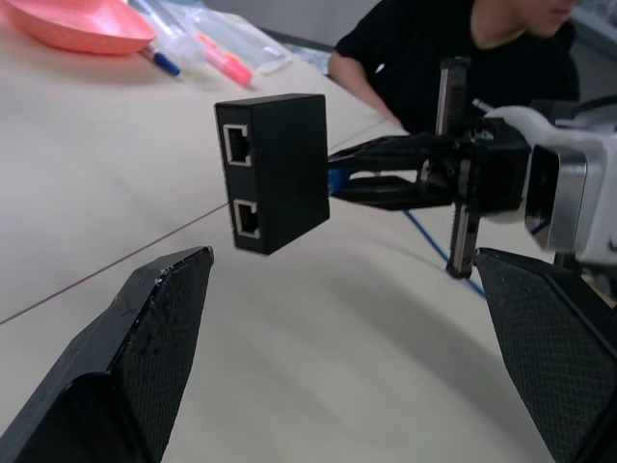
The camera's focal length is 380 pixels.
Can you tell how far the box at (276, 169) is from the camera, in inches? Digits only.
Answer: 5.5
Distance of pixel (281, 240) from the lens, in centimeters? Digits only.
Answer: 15.1
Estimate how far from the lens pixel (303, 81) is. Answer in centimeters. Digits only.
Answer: 62.7
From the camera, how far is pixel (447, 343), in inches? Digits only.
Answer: 11.2
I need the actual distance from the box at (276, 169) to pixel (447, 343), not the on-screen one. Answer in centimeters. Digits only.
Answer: 21.4
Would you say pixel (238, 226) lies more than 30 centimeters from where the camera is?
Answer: No
